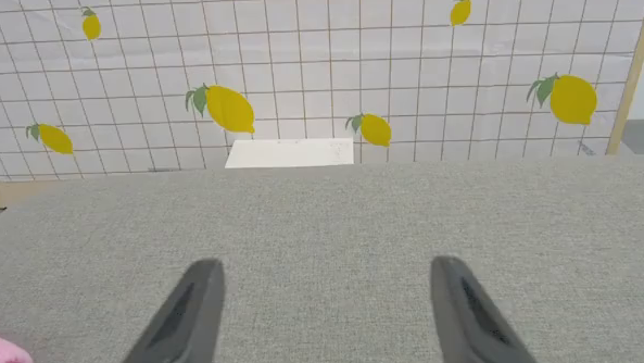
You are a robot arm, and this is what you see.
hey which is further back, the spot at pixel (417, 341) or the spot at pixel (257, 289) spot at pixel (257, 289)
From the camera, how far is the spot at pixel (48, 178) in m? No need to be exact. Digits only. 0.98
what is distance of the spot at pixel (343, 74) to the camera
In m, please. No need to be exact. Digits only. 0.87
What's the camera's distance to the spot at pixel (48, 245) in m? No need to be exact. Digits only. 0.37
Could you tell me how far apart the spot at pixel (343, 74) and the spot at pixel (501, 284) really are in m? No need to be exact. Digits only. 0.62
